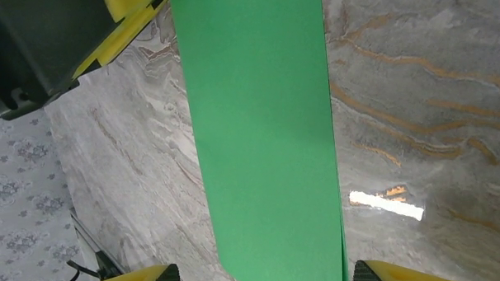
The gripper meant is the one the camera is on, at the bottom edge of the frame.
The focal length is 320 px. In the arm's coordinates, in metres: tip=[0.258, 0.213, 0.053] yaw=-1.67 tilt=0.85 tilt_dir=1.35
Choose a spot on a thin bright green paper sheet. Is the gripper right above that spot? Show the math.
Thin bright green paper sheet: pixel (248, 14)
Spot straight below the gripper: (351, 223)
Offset right in the picture ≈ -0.053 m
Offset up in the picture ≈ 0.075 m
Picture right, in the arm's axes = (cos(yaw), sin(yaw)) = (cos(-1.67), sin(-1.67)) = (-0.099, -0.995)
Picture up, in the arm's axes = (-sin(yaw), cos(yaw)) = (0.995, -0.099)
Move = offset right × picture right + offset up × picture up = -0.053 × (-0.099, -0.995) + 0.075 × (0.995, -0.099) = (0.080, 0.045) m
Target = tip + move = (0.258, 0.213) + (0.080, 0.045) = (0.338, 0.258) m
Distance to move = √(0.080² + 0.045²) = 0.092 m
Lined up (within 0.02 m)? 0.092 ≥ 0.02, so no
